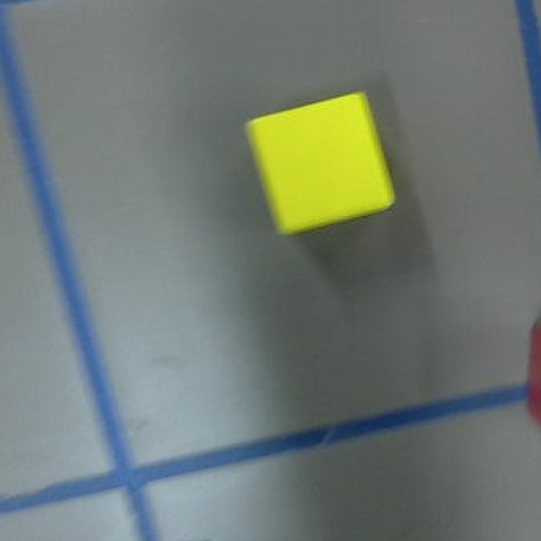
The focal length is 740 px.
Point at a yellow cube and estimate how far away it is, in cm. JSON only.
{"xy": [319, 157], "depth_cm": 30.9}
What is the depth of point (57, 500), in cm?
37.1
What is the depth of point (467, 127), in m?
0.360
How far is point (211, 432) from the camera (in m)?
0.371
